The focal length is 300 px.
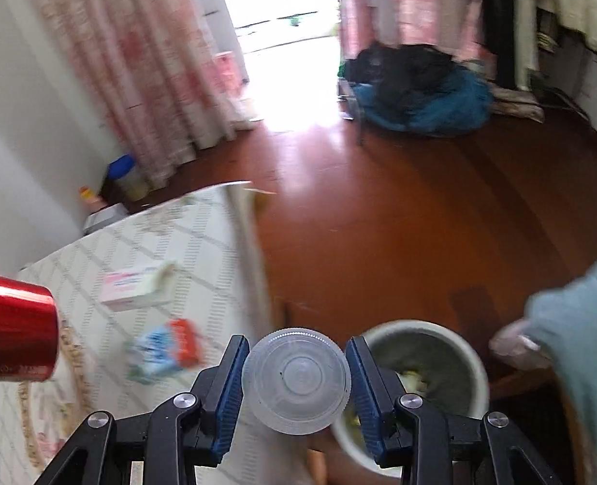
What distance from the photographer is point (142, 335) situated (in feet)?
1.065

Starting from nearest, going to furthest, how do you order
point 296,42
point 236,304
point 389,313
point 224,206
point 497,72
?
point 236,304
point 224,206
point 389,313
point 497,72
point 296,42

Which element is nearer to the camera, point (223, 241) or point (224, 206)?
point (223, 241)

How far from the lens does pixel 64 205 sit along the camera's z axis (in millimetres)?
919

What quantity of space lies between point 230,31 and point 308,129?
0.871 metres

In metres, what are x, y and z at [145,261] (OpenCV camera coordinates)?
(-0.222, 0.025, 0.391)

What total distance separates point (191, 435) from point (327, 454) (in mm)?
656

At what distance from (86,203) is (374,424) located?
1.368m

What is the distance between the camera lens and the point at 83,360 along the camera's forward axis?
0.314 meters

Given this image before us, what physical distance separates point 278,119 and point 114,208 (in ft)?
2.749

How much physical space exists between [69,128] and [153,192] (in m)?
0.552

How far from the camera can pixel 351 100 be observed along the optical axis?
1111 mm

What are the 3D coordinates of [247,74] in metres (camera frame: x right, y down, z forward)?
(-0.317, -1.075, 1.660)

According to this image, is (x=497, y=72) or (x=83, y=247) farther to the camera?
(x=497, y=72)

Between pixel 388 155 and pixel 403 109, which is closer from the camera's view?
pixel 403 109

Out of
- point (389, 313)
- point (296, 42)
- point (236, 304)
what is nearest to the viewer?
point (236, 304)

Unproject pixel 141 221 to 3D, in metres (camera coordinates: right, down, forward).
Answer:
(-0.258, -0.039, 0.442)

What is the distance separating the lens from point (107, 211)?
999 mm

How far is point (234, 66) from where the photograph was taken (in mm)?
1515

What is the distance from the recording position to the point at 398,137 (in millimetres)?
1119

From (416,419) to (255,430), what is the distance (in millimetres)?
242

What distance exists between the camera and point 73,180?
99.8 centimetres

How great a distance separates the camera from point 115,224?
0.453 meters
